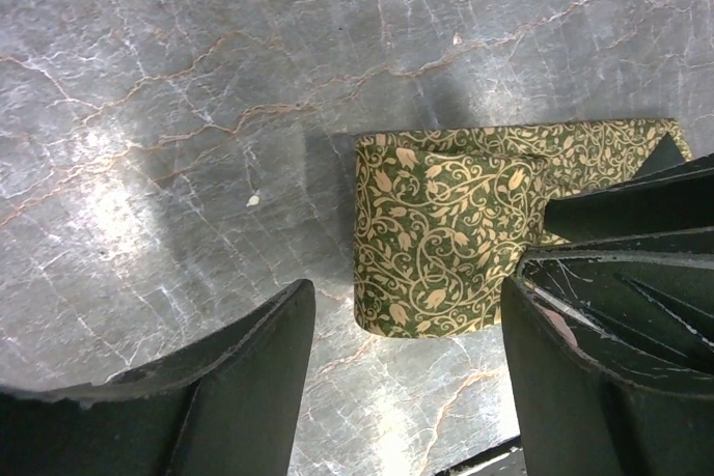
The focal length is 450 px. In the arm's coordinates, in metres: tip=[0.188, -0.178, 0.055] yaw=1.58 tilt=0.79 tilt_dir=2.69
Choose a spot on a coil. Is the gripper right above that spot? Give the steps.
Coil: at (437, 242)
Going straight down, the gripper lands at: (405, 287)
Gap right in the picture ~ 0.008 m
Gap up in the picture ~ 0.016 m
Picture right, in the arm's axes = (cos(yaw), sin(yaw)) = (cos(1.58), sin(1.58)) = (-0.009, 1.000)
Picture up, in the arm's axes = (-sin(yaw), cos(yaw)) = (-1.000, -0.009)
Move = gap right * picture right + gap up * picture up = 0.008 * (-0.009, 1.000) + 0.016 * (-1.000, -0.009) = (-0.016, 0.008) m
Goal = tip + move = (0.188, -0.178) + (-0.016, 0.008) = (0.172, -0.170) m
Distance to move = sqrt((-0.016)**2 + 0.008**2) = 0.018 m
Lined up (within 0.02 m)? 0.018 < 0.02, so yes
